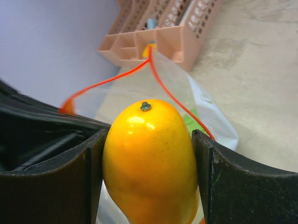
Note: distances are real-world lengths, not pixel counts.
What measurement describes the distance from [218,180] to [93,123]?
0.334 ft

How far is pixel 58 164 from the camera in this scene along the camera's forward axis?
0.079 meters

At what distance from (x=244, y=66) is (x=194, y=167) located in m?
0.328

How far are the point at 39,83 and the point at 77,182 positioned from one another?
0.532 metres

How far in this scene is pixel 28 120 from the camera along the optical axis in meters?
0.119

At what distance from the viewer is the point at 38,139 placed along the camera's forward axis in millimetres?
130

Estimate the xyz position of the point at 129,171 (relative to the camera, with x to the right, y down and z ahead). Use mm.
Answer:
(-13, 32, 102)

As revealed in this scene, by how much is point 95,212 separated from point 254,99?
12.73 inches

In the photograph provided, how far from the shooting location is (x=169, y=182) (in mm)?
102

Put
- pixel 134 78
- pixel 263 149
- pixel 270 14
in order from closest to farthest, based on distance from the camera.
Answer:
1. pixel 263 149
2. pixel 270 14
3. pixel 134 78

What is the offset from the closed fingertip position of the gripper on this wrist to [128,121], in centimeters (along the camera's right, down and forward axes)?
(-1.3, -1.2, -4.1)

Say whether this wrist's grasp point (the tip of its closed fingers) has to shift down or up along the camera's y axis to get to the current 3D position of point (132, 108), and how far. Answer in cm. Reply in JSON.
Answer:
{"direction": "up", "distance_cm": 1.9}

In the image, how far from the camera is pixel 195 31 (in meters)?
0.431

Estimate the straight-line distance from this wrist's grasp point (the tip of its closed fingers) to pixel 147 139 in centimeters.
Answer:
4.9

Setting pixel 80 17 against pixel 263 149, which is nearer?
pixel 263 149

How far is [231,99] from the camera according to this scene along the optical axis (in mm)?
358

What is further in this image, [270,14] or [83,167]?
[270,14]

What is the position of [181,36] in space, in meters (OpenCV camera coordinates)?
(0.068, -0.186, 0.432)

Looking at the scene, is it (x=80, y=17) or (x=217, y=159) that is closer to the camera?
(x=217, y=159)

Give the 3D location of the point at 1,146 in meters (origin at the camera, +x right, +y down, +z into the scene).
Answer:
(-0.102, 0.021, 0.122)

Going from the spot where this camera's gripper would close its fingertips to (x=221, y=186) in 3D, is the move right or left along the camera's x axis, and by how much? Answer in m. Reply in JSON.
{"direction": "right", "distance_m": 0.035}

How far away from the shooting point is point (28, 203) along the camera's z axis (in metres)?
0.057

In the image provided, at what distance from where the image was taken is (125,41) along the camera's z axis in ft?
1.855

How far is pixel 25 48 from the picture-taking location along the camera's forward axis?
47.7 cm

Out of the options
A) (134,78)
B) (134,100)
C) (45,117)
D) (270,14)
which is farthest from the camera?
(134,78)

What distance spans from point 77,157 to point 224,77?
0.367m

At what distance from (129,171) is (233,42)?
16.21 inches
